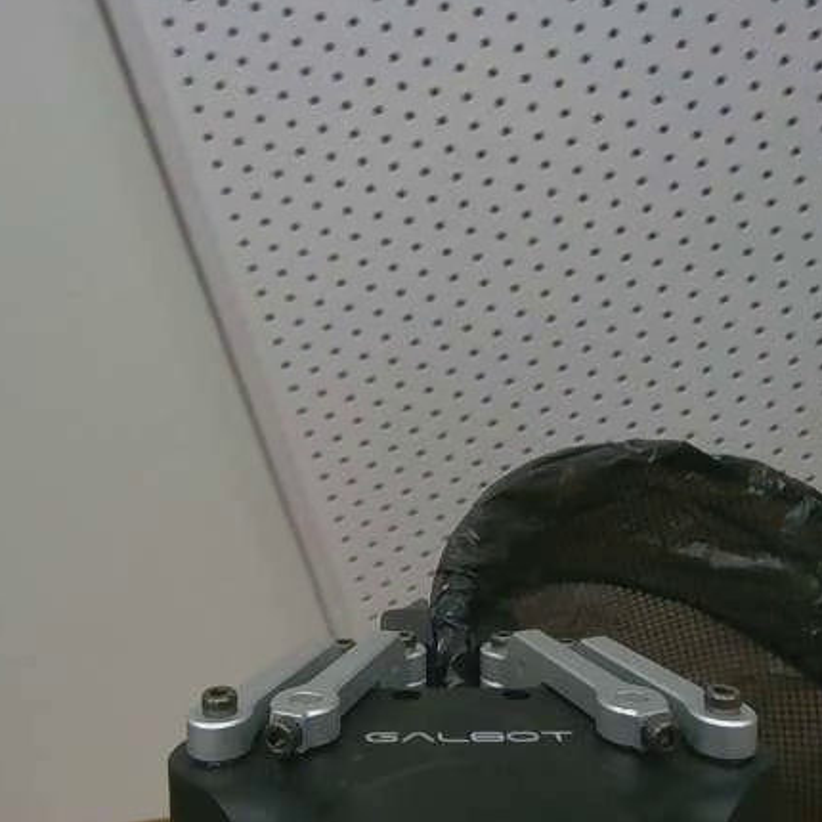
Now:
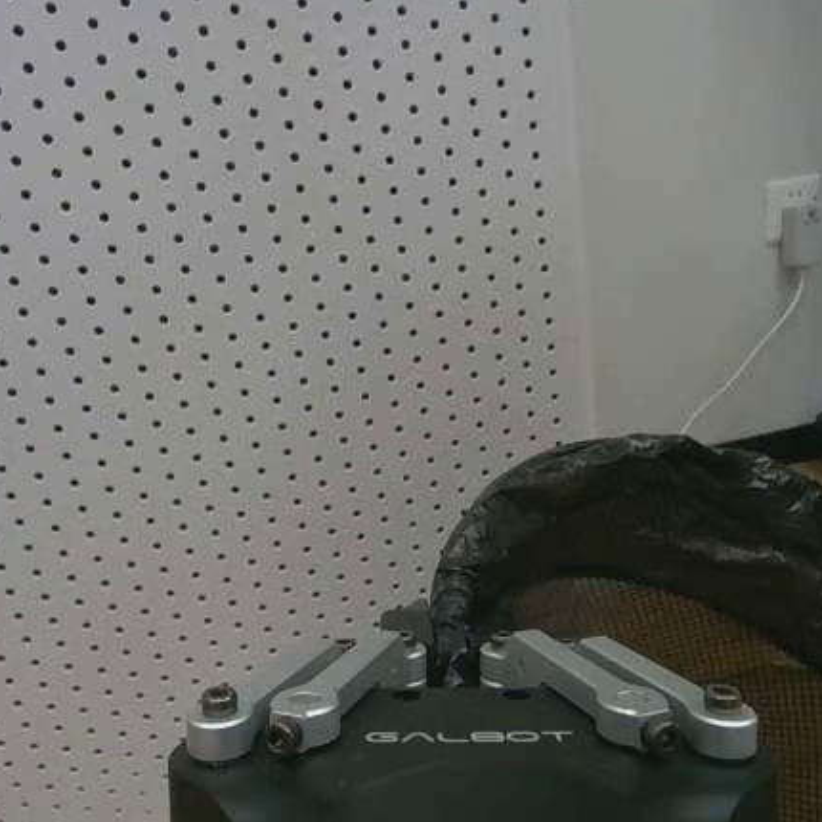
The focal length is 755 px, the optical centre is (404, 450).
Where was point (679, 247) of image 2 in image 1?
out of view
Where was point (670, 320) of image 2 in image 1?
out of view
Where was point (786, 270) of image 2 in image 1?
out of view
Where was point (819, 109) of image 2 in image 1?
out of view
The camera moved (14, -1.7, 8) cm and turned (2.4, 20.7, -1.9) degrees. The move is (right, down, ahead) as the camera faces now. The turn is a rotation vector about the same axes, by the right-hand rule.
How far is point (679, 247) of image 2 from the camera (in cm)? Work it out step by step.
Match in image 1: out of view, so can't triangulate
Estimated depth: about 103.8 cm
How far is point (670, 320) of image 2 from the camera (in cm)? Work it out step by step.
Match in image 1: out of view, so can't triangulate
Estimated depth: about 106.7 cm
